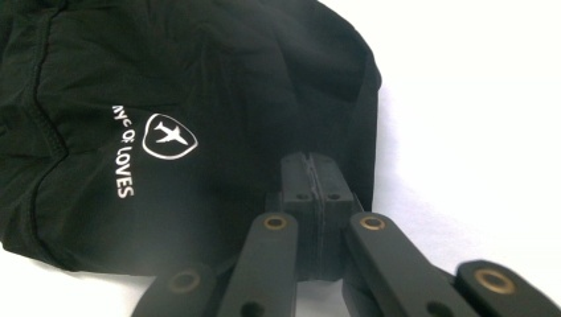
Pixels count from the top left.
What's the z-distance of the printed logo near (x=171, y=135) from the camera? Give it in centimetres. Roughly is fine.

15 centimetres.

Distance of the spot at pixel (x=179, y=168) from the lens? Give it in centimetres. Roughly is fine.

14 centimetres.

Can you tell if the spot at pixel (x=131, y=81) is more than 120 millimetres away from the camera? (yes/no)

Yes.

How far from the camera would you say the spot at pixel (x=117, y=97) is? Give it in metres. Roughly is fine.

0.17 metres.

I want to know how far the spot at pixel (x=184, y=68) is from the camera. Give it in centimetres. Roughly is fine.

17 centimetres.

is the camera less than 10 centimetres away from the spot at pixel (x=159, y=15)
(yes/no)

No.

